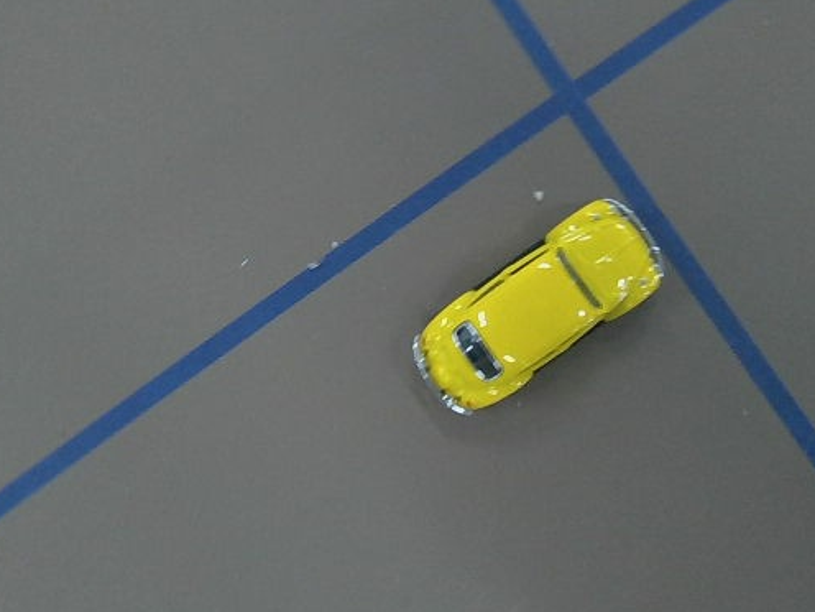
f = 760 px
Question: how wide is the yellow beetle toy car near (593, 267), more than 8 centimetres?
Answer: No.

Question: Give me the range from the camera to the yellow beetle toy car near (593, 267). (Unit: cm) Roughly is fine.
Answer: 30 centimetres.

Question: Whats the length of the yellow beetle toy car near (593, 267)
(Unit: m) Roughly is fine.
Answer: 0.11 metres.

